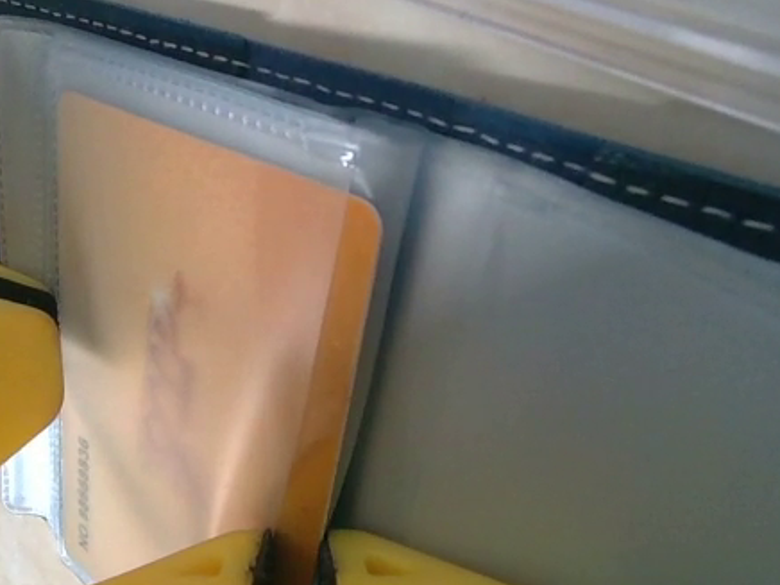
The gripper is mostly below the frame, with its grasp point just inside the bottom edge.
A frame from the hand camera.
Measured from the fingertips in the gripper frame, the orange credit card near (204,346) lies 1.2 centimetres to the left, 2.5 centimetres up and 1.4 centimetres forward.
